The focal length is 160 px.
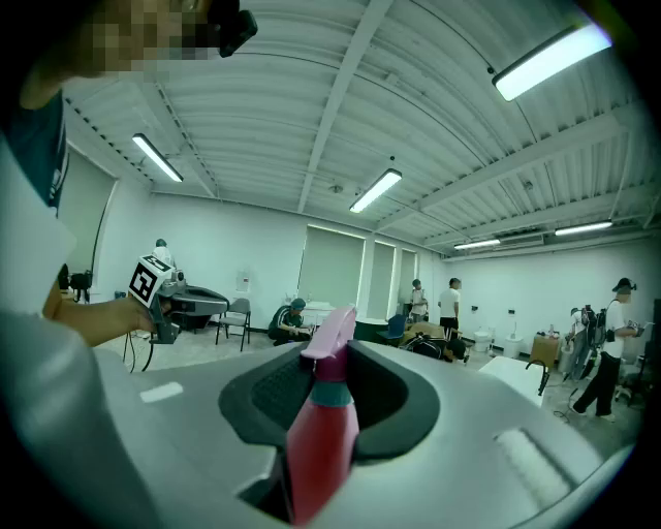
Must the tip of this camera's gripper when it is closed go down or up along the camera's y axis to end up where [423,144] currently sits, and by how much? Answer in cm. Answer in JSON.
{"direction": "up", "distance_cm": 141.4}

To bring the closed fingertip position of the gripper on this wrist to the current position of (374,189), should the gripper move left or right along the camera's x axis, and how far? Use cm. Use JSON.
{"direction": "right", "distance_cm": 63.0}

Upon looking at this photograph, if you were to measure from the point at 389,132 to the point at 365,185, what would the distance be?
1.11 meters

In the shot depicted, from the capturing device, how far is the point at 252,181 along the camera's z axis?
2610 millimetres

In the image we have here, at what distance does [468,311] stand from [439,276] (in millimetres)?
1524

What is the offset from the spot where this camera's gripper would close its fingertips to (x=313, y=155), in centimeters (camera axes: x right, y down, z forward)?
(-16.3, -136.3, 154.3)

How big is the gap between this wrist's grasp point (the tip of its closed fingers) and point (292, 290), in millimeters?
3541

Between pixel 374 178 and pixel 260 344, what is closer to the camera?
pixel 374 178

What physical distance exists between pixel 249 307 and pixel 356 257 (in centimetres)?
282.2

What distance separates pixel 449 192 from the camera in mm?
1843

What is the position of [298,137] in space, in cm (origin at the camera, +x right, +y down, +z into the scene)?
(-34.9, -154.4, 158.2)

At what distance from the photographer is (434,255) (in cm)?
469.3

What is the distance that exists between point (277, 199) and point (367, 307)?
3.44m

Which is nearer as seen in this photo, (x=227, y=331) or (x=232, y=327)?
(x=227, y=331)

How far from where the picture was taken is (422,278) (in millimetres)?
4545

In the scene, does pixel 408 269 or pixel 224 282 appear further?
pixel 408 269

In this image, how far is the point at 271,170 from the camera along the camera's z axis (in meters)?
2.30

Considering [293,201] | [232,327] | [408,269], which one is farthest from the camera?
[408,269]

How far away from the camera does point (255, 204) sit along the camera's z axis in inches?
123.97

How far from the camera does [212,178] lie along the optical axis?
246.0 centimetres

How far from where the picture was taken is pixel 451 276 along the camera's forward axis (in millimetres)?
4324

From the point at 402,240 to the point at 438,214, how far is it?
174.5 centimetres

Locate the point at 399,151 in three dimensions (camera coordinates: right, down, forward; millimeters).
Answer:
(868, -1374, 1555)

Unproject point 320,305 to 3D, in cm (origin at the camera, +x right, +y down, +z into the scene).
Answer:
(-15.6, 91.4, 341.1)

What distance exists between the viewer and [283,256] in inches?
137.32

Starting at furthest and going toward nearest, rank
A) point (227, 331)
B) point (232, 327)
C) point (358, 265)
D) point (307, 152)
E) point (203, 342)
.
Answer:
point (358, 265) > point (232, 327) > point (227, 331) > point (203, 342) > point (307, 152)

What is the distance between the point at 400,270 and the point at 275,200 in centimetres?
384.7
